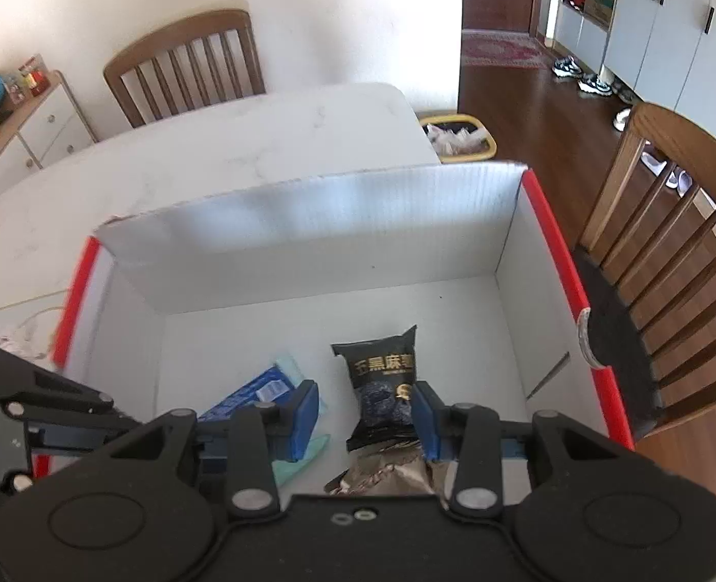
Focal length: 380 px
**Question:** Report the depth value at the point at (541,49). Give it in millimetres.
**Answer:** 2075

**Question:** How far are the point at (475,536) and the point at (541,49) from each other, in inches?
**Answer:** 116.7

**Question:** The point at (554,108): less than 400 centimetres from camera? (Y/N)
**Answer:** Y

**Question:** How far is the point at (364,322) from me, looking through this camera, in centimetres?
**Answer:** 27.3

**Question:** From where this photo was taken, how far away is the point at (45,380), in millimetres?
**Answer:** 125

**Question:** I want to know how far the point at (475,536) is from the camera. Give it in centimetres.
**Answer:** 4.6

